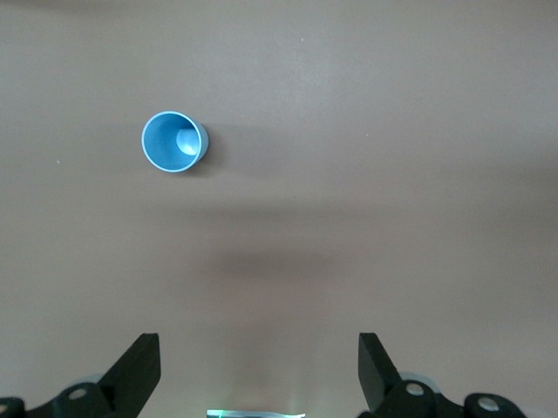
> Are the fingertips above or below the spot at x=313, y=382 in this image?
above
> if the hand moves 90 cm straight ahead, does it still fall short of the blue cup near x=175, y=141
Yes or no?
no
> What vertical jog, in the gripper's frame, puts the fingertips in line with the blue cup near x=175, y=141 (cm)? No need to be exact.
up by 14 cm
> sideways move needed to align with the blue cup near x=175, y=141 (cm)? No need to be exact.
left by 16 cm
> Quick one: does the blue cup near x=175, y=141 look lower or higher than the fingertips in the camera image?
higher
